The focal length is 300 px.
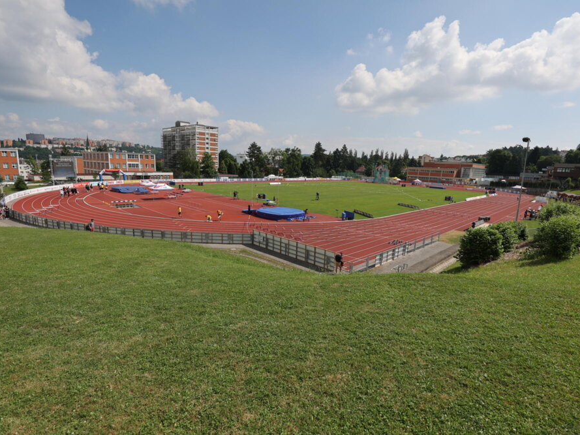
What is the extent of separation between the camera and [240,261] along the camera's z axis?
1933 cm

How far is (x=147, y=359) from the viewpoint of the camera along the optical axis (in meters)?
7.58

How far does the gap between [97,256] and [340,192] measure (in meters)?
69.2

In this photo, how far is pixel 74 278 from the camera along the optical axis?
1261 centimetres

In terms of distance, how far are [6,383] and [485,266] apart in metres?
22.5

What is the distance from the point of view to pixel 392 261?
78.4 feet

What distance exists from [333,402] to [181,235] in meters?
23.7

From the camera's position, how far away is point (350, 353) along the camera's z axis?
785cm

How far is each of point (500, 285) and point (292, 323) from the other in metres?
8.72

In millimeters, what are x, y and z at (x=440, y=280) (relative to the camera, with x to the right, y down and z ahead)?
(6434, 2715, 12846)

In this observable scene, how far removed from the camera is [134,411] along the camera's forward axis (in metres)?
5.95

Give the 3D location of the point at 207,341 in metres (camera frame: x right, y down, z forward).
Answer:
(-2.36, 3.55, 8.39)

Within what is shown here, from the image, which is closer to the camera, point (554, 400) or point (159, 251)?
point (554, 400)

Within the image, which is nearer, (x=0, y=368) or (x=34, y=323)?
(x=0, y=368)

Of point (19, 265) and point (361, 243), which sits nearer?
point (19, 265)

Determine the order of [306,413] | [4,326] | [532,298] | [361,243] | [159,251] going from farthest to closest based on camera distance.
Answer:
[361,243], [159,251], [532,298], [4,326], [306,413]

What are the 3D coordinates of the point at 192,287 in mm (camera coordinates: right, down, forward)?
(-4095, 2937, 12300)

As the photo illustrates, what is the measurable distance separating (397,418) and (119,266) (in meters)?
13.6

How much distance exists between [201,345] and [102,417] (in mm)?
2767

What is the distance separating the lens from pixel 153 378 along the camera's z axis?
6.91 m

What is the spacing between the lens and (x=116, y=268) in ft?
46.1

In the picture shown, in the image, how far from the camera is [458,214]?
5122 centimetres

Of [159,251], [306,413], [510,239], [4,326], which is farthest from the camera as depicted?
[510,239]
